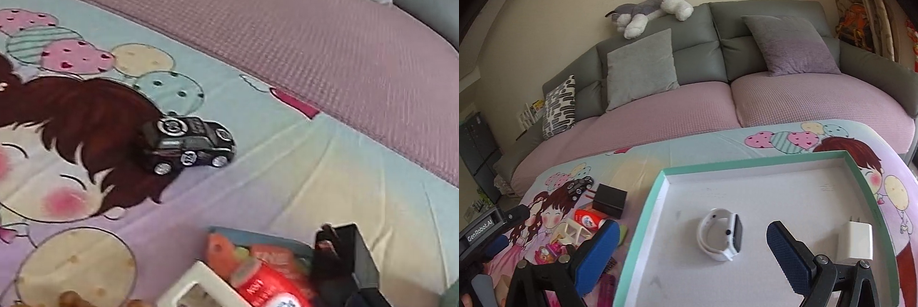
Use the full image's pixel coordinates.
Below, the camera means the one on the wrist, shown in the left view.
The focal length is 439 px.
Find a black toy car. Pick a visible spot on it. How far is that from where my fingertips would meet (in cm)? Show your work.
Where the fingertips would meet: pixel (167, 283), depth: about 13.1 cm
Black toy car: pixel (187, 142), depth: about 29.0 cm
Forward = object depth - fingertip depth = 29.0 - 13.1 = 15.9 cm
Right of the fingertips: about 1.3 cm
Down from the fingertips: about -5.2 cm
Distance = sqrt(forward^2 + right^2 + down^2) = sqrt(15.9^2 + 1.3^2 + (-5.2)^2) = 16.8 cm
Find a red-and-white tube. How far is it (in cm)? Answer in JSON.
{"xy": [272, 300], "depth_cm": 21.4}
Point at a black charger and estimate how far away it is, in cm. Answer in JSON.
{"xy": [341, 264], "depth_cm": 21.9}
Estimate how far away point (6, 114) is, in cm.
30.1
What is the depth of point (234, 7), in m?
0.532
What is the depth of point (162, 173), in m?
0.296
